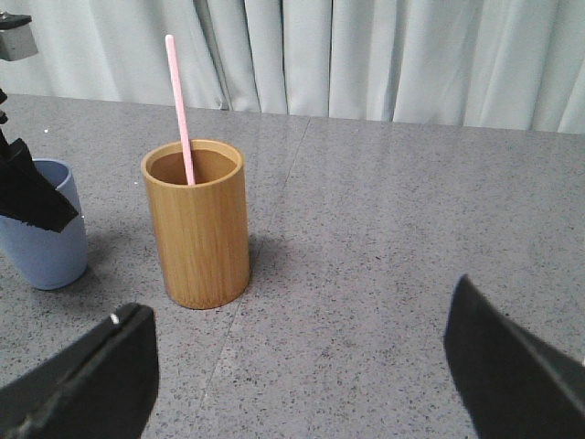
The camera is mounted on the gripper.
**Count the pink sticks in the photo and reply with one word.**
One

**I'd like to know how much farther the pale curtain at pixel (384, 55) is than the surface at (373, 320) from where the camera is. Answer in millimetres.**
317 millimetres more distance.

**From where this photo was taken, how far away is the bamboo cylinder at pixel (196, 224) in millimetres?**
Close to 351 millimetres.

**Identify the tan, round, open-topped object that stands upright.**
A tan cup

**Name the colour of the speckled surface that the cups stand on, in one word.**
Grey

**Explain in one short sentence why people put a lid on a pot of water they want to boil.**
A lid traps heat, so the water boils faster.

